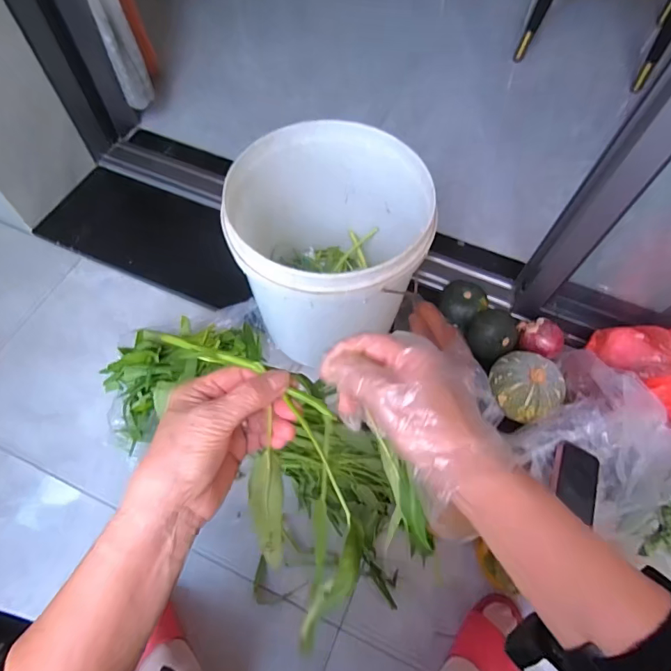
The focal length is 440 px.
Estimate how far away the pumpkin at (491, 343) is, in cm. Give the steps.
Opposite edges: (473, 355), (514, 318)
Actual size ≈ 10.3 cm
Size in pixels = √((514 − 473)² + (355 − 318)²) = 55 px
Distance from the camera = focal length × actual size / size in pixels = 440 × 10.3 / 55 = 82.4 cm
